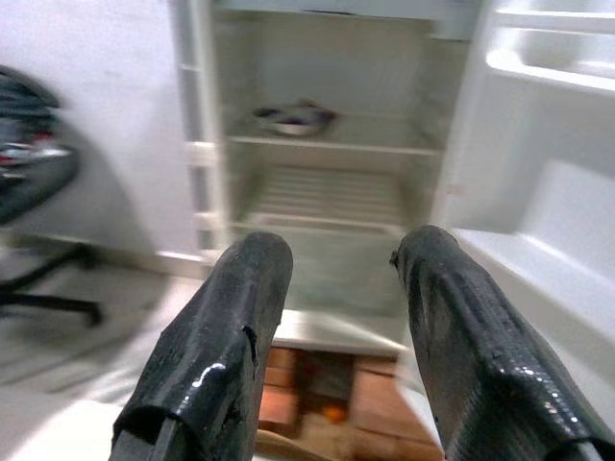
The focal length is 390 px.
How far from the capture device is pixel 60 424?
84.0 centimetres

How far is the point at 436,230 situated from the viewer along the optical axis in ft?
0.309

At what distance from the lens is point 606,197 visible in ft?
1.259

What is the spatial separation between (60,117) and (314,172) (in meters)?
0.745

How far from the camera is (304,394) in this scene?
2.960 feet

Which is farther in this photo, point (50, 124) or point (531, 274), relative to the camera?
point (50, 124)

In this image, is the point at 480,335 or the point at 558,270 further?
the point at 558,270

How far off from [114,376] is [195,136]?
0.693 m

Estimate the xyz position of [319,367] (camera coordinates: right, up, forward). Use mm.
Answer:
(29, -355, 965)

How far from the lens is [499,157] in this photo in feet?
1.415

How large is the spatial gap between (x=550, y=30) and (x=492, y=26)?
2.20 inches

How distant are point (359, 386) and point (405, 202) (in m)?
0.391

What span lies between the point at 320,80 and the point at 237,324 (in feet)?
2.802

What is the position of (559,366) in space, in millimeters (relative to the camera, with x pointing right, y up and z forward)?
(39, -22, 59)

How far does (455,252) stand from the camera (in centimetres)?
8.1

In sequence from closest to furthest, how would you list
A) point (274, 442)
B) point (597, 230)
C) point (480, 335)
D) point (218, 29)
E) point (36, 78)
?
point (480, 335) < point (597, 230) < point (218, 29) < point (274, 442) < point (36, 78)

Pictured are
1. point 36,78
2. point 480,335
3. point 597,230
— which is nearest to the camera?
point 480,335

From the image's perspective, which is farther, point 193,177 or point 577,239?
point 193,177

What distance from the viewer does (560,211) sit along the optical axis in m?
0.425

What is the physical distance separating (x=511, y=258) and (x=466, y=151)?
0.437ft

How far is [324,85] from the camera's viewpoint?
33.46 inches

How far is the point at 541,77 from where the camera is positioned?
36.1 cm

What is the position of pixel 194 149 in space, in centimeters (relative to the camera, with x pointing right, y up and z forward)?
(-17.2, 11.6, 58.3)
